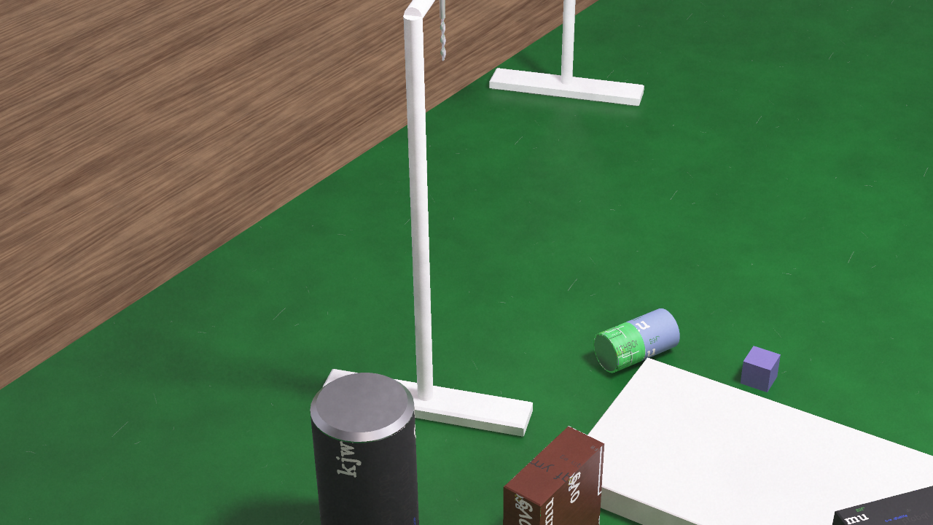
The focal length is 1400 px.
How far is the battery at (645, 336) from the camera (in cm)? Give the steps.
Actual size: about 6.9 cm
Endpoints: (596, 357), (677, 323)
Apparent size = sqrt((677 - 596)^2 + (357 - 323)^2) = 88 px
Depth = focal length * actual size / apparent size = 1400 * 6.9 / 88 = 109.8 cm
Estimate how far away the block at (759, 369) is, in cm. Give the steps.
Actual size: about 3.0 cm
Endpoints: (754, 387), (766, 350)
Apparent size = sqrt((766 - 754)^2 + (387 - 350)^2) = 39 px
Depth = focal length * actual size / apparent size = 1400 * 3.0 / 39 = 107.7 cm
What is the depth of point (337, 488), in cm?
88.9
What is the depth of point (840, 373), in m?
1.095
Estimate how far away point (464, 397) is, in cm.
105.8
